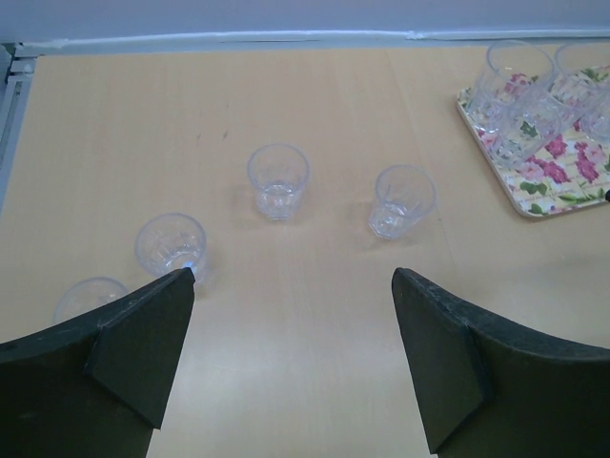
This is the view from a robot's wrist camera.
measured distance point (170, 259) to the flowered tray at (534, 196) (cm): 45.3
measured distance point (89, 257) to point (271, 429) (cm): 26.1
measured distance point (367, 34) to point (449, 420) (cm): 62.1
measured distance point (522, 440) to point (442, 170) (cm): 45.7
point (271, 429)/the flowered tray at (534, 196) closer to camera: point (271, 429)
depth of point (89, 257) (cm): 39.8
